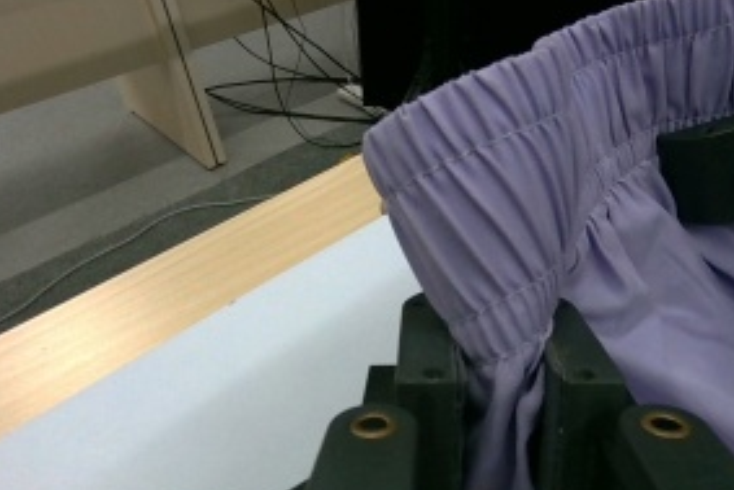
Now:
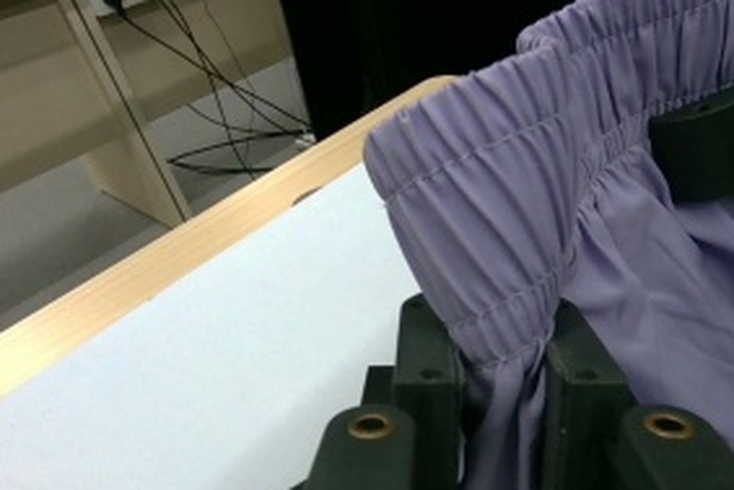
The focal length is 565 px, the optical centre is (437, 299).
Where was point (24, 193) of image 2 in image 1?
[52, 100]
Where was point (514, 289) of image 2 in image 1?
moved
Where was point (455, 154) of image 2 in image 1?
moved
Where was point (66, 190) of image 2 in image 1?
[95, 104]
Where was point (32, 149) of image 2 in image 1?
[70, 61]
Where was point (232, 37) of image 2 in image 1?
out of view
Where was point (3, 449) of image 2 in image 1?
[66, 469]
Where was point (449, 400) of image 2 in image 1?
on the gripper
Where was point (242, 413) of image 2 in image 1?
hidden
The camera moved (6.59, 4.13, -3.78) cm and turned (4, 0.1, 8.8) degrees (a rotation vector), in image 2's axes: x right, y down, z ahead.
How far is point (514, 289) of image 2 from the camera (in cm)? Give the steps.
Same point in image 1: it moved, so can't triangulate
Depth by eye ≈ 8.7 cm
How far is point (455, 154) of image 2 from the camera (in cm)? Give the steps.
Same point in image 1: it moved, so can't triangulate
Depth by eye ≈ 8.1 cm
